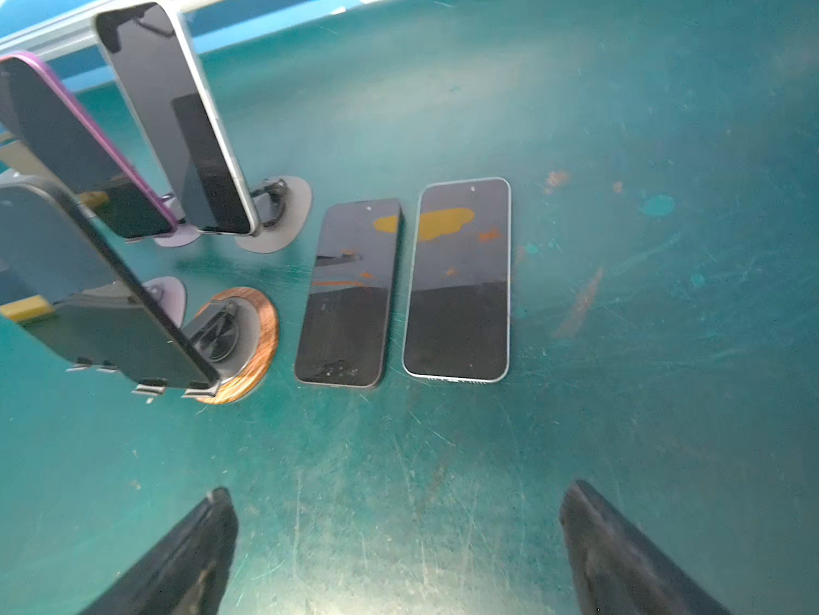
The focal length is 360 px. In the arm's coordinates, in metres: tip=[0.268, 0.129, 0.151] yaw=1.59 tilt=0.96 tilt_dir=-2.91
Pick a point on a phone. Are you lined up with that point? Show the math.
Phone: at (96, 281)
Spot straight below the gripper: (457, 494)
Error right in the image ≈ -0.162 m
Error up in the image ≈ 0.095 m
Image right, in the arm's axes = (cos(yaw), sin(yaw)) = (cos(1.59), sin(1.59)) = (-0.019, 1.000)
Image up, in the arm's axes = (-sin(yaw), cos(yaw)) = (-1.000, -0.019)
Move = error right · image right + error up · image up = -0.162 · (-0.019, 1.000) + 0.095 · (-1.000, -0.019) = (-0.092, -0.164) m
Target = tip + move = (0.268, 0.129) + (-0.092, -0.164) = (0.176, -0.035) m
Distance to move = √((-0.092)² + (-0.164)²) = 0.188 m
Lined up (within 0.02 m)? 0.188 ≥ 0.02, so no
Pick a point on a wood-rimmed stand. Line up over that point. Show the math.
Wood-rimmed stand: at (257, 341)
Spot straight below the gripper: (457, 494)
Error right in the image ≈ -0.150 m
Error up in the image ≈ 0.104 m
Image right, in the arm's axes = (cos(yaw), sin(yaw)) = (cos(1.59), sin(1.59)) = (-0.019, 1.000)
Image up, in the arm's axes = (-sin(yaw), cos(yaw)) = (-1.000, -0.019)
Move = error right · image right + error up · image up = -0.150 · (-0.019, 1.000) + 0.104 · (-1.000, -0.019) = (-0.101, -0.152) m
Target = tip + move = (0.268, 0.129) + (-0.101, -0.152) = (0.167, -0.023) m
Distance to move = √((-0.101)² + (-0.152)²) = 0.182 m
Lined up to begin with (within 0.02 m)? 0.182 ≥ 0.02, so no
